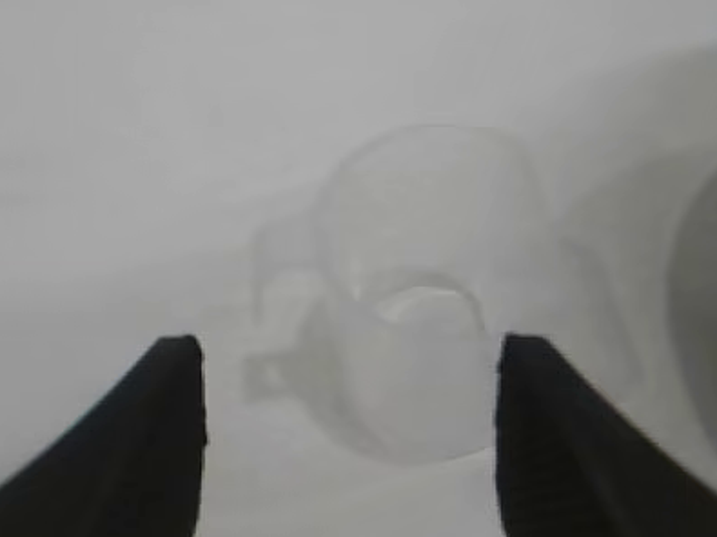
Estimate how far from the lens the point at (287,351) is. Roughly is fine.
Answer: Roughly 12 inches.
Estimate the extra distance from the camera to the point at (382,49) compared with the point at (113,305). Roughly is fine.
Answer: Looks like 3 inches.
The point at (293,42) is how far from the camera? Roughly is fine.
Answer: About 15 inches.
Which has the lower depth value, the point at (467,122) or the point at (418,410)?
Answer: The point at (418,410) is closer to the camera.
